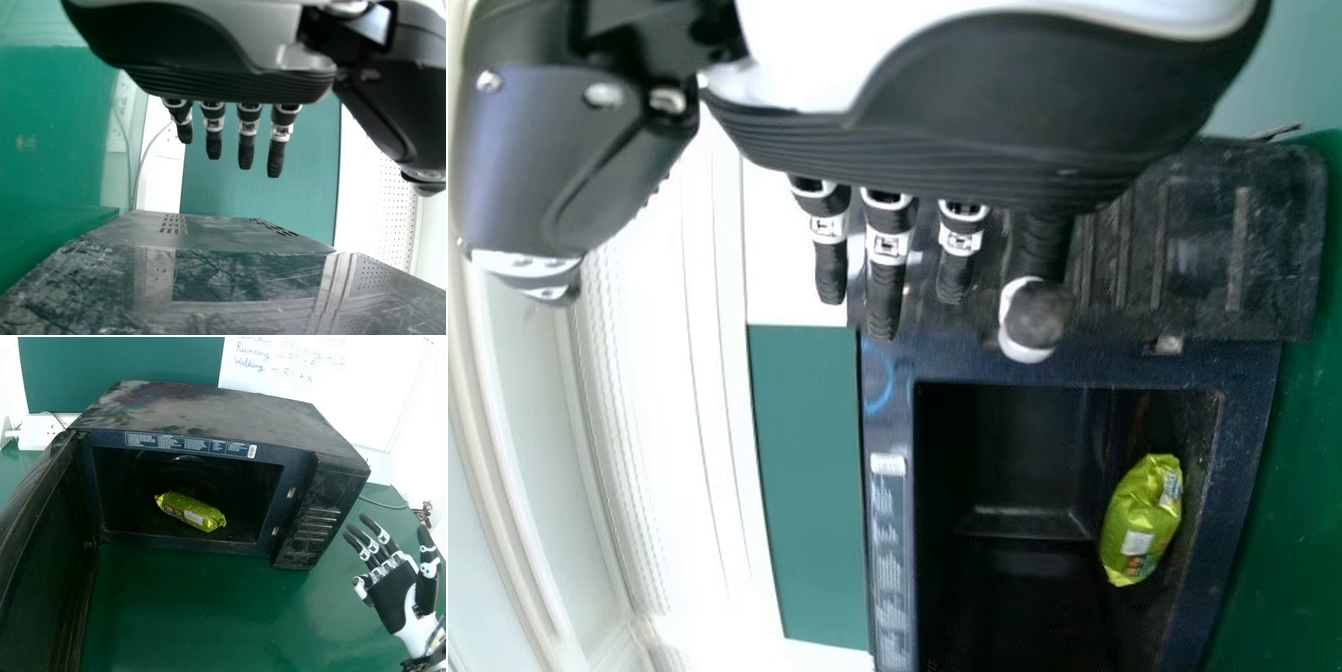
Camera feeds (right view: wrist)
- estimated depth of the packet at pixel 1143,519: 321 mm.
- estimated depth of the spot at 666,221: 755 mm.
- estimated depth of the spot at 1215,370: 272 mm.
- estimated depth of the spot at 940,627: 455 mm.
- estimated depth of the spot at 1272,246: 228 mm.
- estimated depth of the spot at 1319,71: 225 mm.
